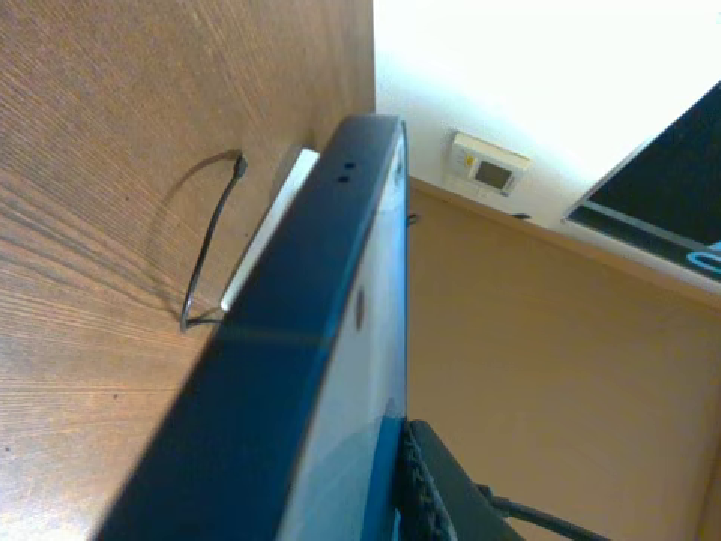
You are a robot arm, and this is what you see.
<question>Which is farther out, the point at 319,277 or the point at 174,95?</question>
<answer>the point at 174,95</answer>
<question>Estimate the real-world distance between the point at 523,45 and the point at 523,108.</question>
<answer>11.5 centimetres</answer>
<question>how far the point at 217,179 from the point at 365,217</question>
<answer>34.3 centimetres</answer>
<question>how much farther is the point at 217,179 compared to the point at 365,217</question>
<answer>31.5 centimetres</answer>
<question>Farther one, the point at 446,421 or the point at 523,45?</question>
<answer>the point at 446,421</answer>
